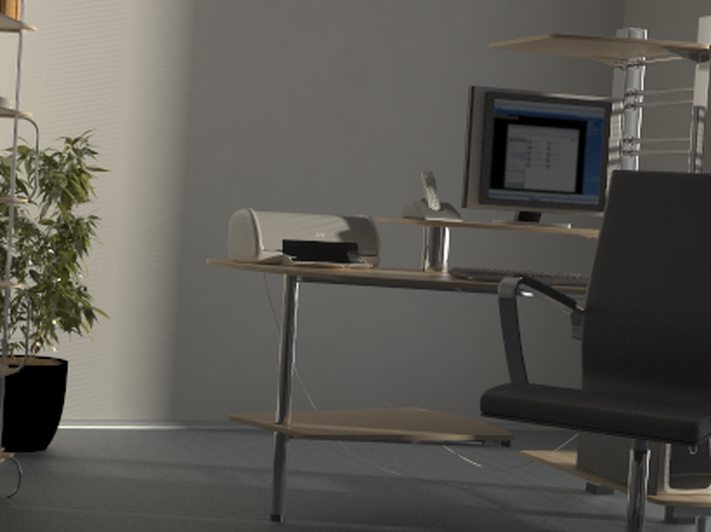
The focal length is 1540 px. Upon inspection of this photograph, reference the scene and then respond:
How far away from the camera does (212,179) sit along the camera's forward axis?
6.08 m

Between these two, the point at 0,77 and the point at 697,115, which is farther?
the point at 0,77

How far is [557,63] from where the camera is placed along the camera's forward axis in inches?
261

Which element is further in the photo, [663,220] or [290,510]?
[290,510]

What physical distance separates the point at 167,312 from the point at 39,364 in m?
0.84

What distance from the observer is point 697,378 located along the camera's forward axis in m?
3.58

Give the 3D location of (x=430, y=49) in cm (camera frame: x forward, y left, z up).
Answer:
(641, -31, 90)

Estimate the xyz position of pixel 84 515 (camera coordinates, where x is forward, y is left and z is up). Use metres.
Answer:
(4.32, 0.77, -0.70)

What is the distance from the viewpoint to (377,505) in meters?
4.75

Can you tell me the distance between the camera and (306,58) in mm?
6198

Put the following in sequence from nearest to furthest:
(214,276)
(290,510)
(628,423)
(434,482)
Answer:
(628,423), (290,510), (434,482), (214,276)

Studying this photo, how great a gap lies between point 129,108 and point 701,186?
112 inches

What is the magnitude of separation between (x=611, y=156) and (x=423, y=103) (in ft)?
5.41

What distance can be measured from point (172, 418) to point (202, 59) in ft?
4.66

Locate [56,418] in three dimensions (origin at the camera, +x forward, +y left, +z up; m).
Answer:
(5.32, 1.04, -0.53)

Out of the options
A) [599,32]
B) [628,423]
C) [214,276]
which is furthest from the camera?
[599,32]

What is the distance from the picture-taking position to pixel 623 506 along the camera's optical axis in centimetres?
500

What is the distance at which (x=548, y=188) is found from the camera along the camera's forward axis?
189 inches

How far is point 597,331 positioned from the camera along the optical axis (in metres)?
3.70

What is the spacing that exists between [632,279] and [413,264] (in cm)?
279

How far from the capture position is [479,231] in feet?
21.5

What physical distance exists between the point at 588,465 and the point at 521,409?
5.29 feet

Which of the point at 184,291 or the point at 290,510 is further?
the point at 184,291
